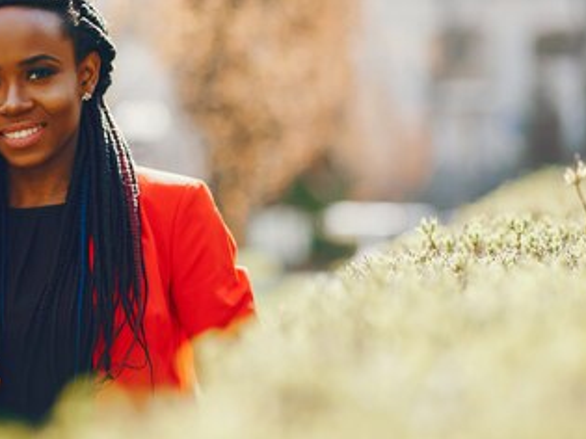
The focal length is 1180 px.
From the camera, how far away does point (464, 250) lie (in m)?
3.18

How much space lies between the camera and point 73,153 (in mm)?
2974

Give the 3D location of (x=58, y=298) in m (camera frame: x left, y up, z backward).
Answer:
(0.56, -0.19, -2.80)

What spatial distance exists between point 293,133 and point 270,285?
4.01 m

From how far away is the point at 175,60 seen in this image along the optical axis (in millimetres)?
18055

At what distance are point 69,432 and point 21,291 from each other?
1.52m

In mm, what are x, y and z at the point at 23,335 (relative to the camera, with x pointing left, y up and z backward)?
(646, -280, -2785)

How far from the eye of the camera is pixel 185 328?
2917mm

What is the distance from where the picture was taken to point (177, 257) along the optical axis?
2.90 m

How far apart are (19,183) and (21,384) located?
1.77 ft

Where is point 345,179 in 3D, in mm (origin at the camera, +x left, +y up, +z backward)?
(-1150, 892, -26456)

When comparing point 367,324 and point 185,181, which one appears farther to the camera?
point 185,181

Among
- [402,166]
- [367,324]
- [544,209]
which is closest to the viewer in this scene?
[367,324]

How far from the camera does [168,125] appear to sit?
111ft

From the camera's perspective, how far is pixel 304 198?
25.9 m

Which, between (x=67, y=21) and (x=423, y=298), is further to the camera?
(x=67, y=21)

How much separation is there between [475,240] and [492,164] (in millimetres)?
37149

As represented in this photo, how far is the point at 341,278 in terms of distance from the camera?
8.74ft

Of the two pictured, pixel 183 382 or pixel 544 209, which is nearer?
pixel 183 382

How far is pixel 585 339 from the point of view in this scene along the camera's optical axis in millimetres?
1555

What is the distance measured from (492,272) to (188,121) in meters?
19.4

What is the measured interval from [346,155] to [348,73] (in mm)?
3863

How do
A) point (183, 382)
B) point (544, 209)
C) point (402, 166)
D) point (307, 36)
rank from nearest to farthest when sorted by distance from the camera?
point (183, 382) < point (544, 209) < point (307, 36) < point (402, 166)
